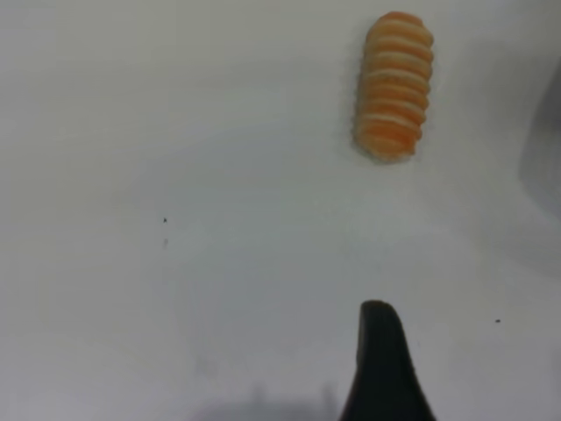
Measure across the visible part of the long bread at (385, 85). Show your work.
True span ≈ 6.4 cm
Endpoints: (358, 82), (428, 91)
Span in the image = √((428 - 358)² + (91 - 82)²) = 71 px
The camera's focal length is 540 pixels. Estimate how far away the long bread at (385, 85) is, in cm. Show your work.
Depth = focal length · true span / span in the image = 540 · 6.4 / 71 = 48.7 cm
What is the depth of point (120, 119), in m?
0.510
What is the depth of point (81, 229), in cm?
47.6
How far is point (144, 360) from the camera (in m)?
0.441
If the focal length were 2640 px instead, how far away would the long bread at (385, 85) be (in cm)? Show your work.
Depth = focal length · true span / span in the image = 2640 · 6.4 / 71 = 238.0 cm
